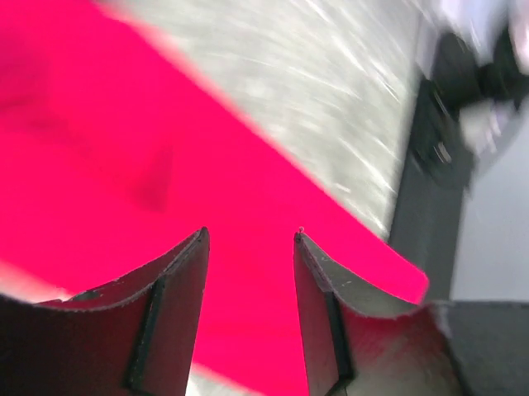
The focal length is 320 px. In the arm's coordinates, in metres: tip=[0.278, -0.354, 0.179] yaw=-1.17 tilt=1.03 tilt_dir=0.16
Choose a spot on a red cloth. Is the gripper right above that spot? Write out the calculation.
Red cloth: at (124, 158)
Going straight down, the gripper lands at: (194, 235)
Gap right in the image ≈ -0.063 m
Gap up in the image ≈ 0.065 m
Image right, in the arm's axes = (cos(yaw), sin(yaw)) = (cos(-1.17), sin(-1.17)) = (0.390, -0.921)
Image up, in the arm's axes = (-sin(yaw), cos(yaw)) = (0.921, 0.390)
Move = gap right × image right + gap up × image up = -0.063 × (0.390, -0.921) + 0.065 × (0.921, 0.390) = (0.035, 0.083) m
New position = tip + move = (0.278, -0.354) + (0.035, 0.083) = (0.313, -0.271) m
Distance to move = √(0.035² + 0.083²) = 0.090 m
Lined up (within 0.02 m)? 0.090 ≥ 0.02, so no
